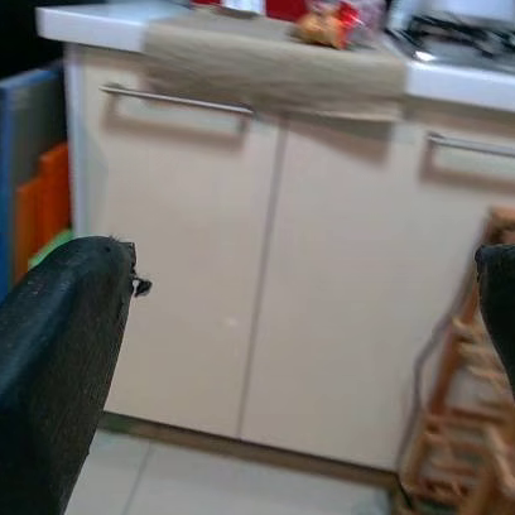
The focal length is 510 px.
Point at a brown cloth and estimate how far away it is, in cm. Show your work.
Pixel: (203, 54)
Opposite edges: (145, 47), (403, 84)
Size in pixels = sqrt((403 - 145)^2 + (84 - 47)^2) = 261 px
Actual size ≈ 31.8 cm
Depth = focal length * actual size / size in pixels = 510 * 31.8 / 261 = 62.1 cm
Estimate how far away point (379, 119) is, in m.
0.632
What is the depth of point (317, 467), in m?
0.965
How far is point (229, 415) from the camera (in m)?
0.894
